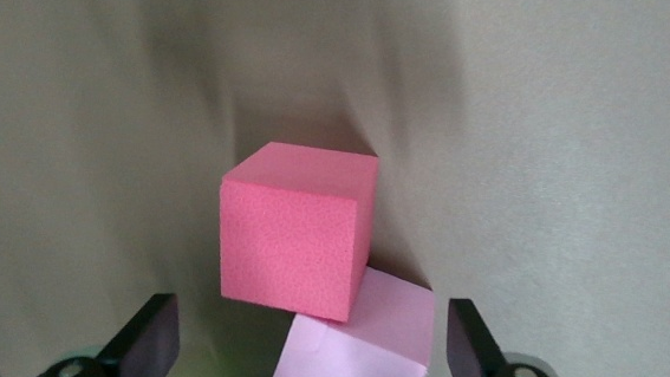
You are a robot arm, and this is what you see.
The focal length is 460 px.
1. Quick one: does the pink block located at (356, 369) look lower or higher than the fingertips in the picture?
lower
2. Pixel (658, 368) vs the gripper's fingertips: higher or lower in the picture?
lower
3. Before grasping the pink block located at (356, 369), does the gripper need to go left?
no
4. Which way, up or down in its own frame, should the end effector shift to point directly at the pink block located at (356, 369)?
down
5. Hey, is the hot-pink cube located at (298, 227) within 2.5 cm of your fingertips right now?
no
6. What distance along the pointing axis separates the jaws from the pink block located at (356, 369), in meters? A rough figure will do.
0.04 m
